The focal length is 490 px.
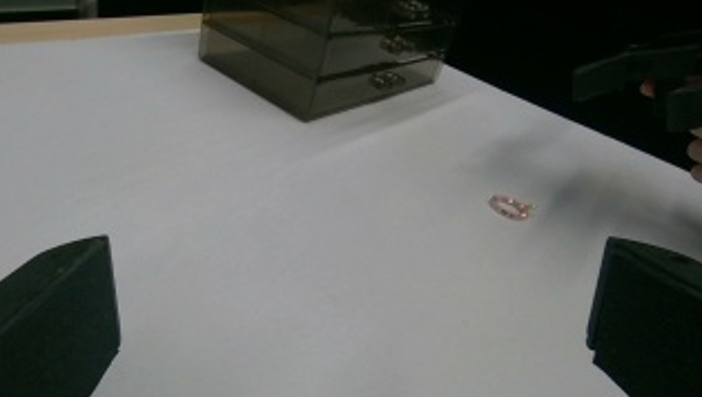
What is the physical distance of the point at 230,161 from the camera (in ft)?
1.027

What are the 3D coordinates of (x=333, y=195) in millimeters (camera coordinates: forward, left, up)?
(315, 12, 2)

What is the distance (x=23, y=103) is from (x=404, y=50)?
31.6cm

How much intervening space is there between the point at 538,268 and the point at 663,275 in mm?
250

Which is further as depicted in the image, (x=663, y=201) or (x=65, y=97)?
(x=663, y=201)

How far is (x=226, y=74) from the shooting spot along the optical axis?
0.418m

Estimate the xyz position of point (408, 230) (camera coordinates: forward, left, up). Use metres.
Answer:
(0.307, -0.036, -0.021)

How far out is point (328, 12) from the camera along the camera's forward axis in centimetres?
35.1

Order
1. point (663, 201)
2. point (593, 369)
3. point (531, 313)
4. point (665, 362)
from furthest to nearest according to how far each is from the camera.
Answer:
point (663, 201), point (531, 313), point (593, 369), point (665, 362)

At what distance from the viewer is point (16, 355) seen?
5.7cm

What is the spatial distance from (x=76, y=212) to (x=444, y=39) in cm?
40.9

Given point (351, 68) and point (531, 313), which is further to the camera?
point (351, 68)

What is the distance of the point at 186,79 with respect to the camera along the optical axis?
1.281ft

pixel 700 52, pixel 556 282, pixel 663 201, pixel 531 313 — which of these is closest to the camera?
pixel 531 313

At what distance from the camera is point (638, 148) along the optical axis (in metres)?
0.604

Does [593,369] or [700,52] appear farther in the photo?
[700,52]

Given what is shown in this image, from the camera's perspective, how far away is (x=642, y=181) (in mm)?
492

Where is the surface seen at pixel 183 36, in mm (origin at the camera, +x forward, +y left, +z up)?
(466, 163, 157)

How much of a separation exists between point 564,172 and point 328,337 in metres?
0.323

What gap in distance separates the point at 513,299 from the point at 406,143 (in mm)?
171

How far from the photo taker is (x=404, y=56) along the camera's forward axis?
0.467 metres

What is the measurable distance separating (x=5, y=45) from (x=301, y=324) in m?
0.325

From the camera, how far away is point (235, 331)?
20.5 cm
